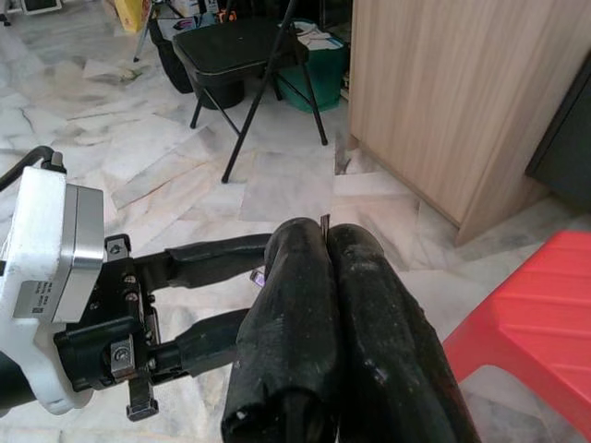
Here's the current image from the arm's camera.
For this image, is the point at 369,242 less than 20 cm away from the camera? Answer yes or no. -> Yes.
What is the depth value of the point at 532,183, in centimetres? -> Approximately 107.0 cm.
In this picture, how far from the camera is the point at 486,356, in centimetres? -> Depth: 54.6 cm.
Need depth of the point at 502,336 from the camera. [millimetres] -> Somewhere near 502 mm.
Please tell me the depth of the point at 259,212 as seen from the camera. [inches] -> Looks like 49.8 in.
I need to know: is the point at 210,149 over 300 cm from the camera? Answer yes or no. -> No.
